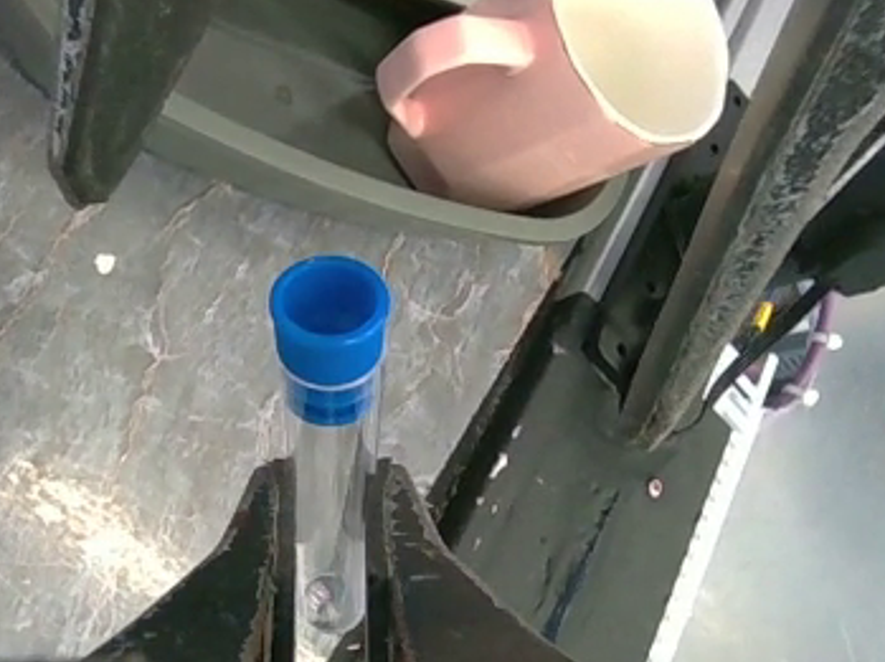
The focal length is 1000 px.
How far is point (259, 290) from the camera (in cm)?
36.4
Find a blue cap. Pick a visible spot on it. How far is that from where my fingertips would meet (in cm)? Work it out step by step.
Where the fingertips would meet: pixel (337, 490), depth ≈ 14.9 cm
Blue cap: pixel (330, 300), depth ≈ 11.2 cm
Ahead = object depth - fingertip depth = 11.2 - 14.9 = -3.7 cm
Right of the fingertips ≈ 0.0 cm
Down from the fingertips ≈ -2.6 cm
Distance = sqrt(ahead^2 + right^2 + down^2) = sqrt((-3.7)^2 + 0.0^2 + (-2.6)^2) = 4.5 cm
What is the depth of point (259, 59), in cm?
37.8
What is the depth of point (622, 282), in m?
0.46
